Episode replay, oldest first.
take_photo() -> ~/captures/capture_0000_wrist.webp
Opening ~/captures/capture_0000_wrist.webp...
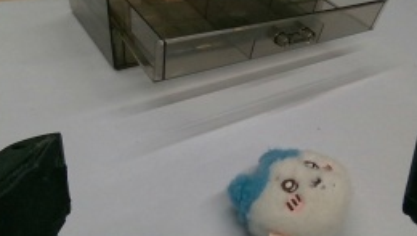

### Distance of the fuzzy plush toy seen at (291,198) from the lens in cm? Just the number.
16.6

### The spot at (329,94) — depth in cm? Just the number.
29.8

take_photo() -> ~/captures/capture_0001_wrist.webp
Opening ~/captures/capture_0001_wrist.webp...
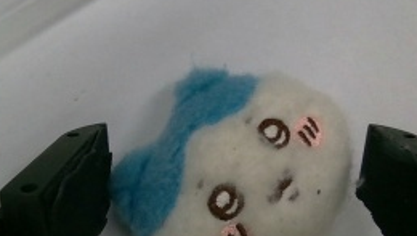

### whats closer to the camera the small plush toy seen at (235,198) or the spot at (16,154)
small plush toy seen at (235,198)

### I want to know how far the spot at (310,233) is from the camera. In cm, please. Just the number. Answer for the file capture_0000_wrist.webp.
15.7

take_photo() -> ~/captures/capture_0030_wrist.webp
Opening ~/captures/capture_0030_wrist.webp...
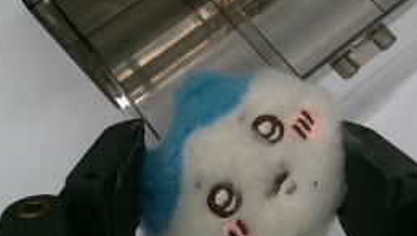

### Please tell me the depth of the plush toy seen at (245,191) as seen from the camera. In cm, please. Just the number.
7.3

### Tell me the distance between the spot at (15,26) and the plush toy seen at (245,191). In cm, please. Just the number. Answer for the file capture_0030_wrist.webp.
25.0

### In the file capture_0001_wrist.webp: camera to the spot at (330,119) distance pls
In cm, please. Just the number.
9.2

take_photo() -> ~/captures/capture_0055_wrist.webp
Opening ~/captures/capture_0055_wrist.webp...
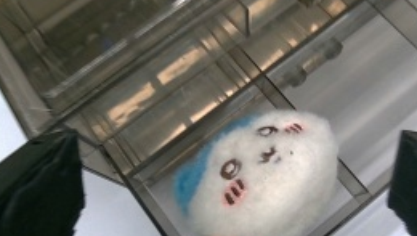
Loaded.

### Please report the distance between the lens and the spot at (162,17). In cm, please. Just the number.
10.9

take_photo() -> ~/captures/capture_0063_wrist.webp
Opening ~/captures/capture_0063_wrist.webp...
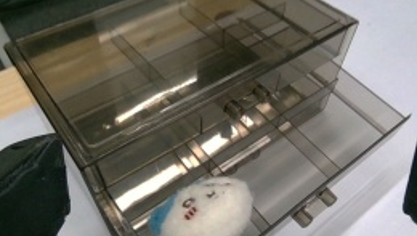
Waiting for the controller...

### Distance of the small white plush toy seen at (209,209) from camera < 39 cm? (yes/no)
Yes.

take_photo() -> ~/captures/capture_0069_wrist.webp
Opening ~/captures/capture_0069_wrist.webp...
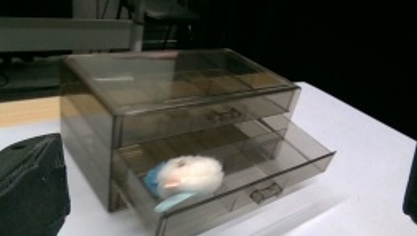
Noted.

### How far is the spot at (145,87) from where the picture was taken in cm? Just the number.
32.5

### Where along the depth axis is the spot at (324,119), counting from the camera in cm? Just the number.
61.1

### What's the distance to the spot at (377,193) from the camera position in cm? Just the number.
43.6

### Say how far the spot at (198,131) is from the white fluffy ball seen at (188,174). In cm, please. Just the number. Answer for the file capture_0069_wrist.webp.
8.1

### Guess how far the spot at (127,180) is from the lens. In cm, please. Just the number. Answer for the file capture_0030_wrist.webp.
8.0

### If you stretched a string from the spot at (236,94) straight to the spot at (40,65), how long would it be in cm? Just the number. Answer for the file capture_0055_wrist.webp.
10.8

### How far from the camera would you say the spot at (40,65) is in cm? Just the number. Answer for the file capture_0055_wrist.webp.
13.4

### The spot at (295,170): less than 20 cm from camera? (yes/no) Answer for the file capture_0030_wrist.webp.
Yes.

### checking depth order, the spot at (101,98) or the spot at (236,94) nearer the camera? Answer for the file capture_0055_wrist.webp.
spot at (101,98)

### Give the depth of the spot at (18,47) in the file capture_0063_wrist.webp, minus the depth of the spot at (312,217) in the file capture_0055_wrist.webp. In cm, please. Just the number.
13.6

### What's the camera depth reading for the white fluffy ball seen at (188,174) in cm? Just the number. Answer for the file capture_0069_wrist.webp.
26.5

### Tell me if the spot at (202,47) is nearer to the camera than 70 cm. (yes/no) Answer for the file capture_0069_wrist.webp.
No.

